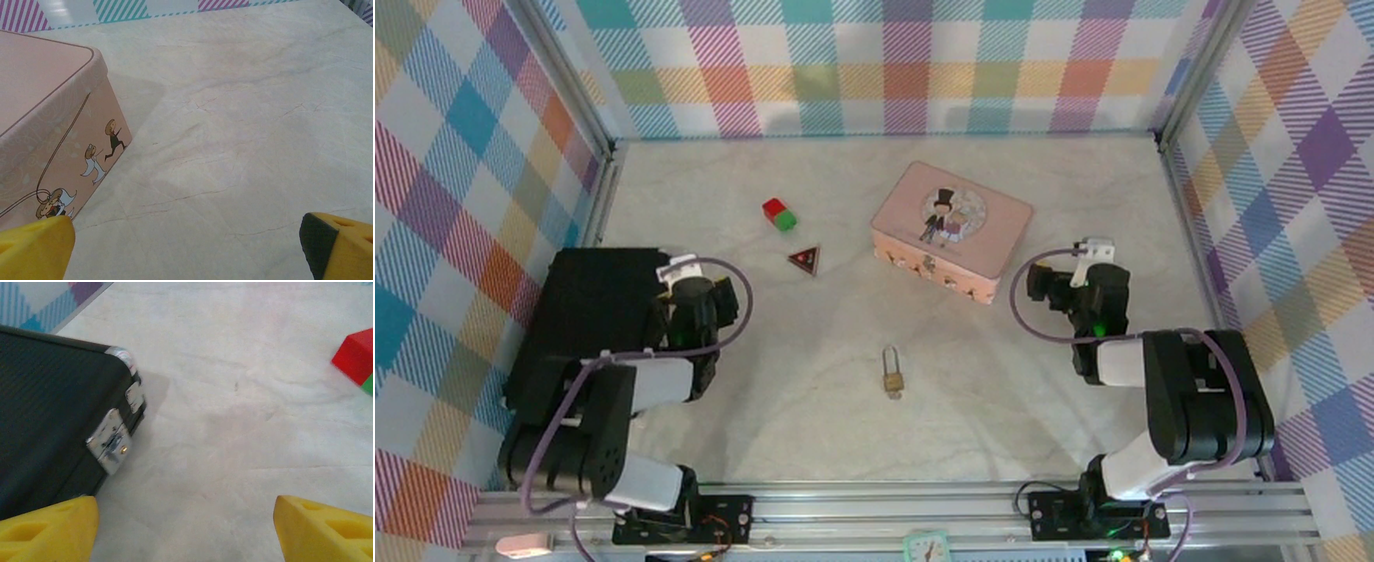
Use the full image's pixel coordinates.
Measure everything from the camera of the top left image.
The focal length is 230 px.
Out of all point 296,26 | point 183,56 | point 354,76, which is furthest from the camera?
point 296,26

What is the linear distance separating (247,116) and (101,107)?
13.2 centimetres

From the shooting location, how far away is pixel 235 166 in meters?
0.185

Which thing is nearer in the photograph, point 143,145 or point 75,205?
point 75,205

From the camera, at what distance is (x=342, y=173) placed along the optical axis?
0.565ft

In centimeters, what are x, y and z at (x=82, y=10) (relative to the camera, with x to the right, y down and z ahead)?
(-17.1, -22.0, 38.2)

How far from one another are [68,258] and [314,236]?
0.096 meters

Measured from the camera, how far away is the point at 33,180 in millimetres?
127

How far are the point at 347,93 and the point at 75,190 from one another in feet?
0.857

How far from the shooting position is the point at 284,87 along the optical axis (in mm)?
239

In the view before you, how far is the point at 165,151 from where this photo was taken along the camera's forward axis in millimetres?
200

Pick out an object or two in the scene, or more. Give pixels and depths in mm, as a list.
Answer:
- pink tin (46, 145): 128 mm

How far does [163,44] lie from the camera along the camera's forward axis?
0.318 meters

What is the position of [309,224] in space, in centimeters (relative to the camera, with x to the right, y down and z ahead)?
(4.9, 3.2, 8.8)

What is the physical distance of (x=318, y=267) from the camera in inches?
3.26

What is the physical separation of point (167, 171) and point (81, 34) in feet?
0.979

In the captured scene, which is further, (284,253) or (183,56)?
(183,56)

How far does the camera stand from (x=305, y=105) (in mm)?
221
